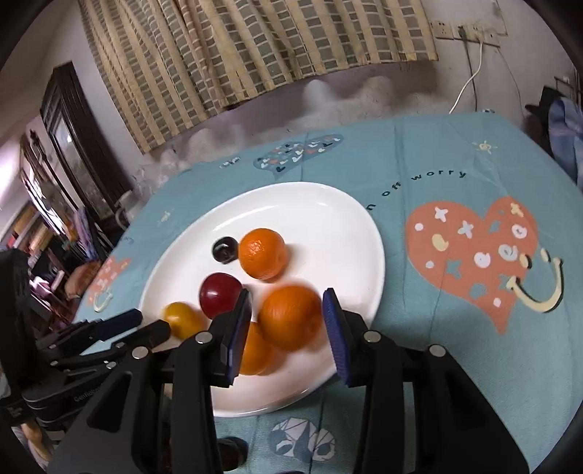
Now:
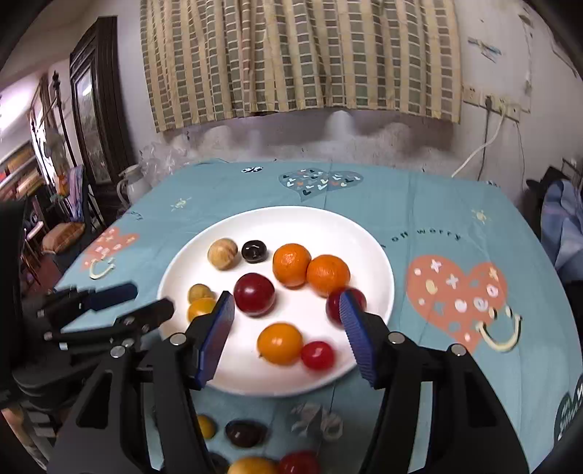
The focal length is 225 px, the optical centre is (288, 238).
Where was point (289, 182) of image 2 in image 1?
[263, 164]
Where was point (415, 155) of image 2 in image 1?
[403, 104]
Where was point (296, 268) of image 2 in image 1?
[264, 258]
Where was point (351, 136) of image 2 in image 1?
[331, 102]
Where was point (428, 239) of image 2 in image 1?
[427, 184]
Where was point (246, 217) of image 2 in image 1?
[217, 212]
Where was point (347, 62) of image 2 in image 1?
[303, 30]
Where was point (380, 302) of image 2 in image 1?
[370, 277]
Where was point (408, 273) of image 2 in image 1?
[406, 232]
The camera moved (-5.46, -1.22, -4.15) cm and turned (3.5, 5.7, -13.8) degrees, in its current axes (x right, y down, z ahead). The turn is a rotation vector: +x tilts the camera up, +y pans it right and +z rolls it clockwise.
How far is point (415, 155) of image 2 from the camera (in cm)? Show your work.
In image 1: (403, 104)
Lens distortion: too large to triangulate
Depth by eye ~ 81.2 cm
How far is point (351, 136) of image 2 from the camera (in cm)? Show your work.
In image 1: (331, 102)
Lens distortion: too large to triangulate
Depth by eye ~ 86.6 cm
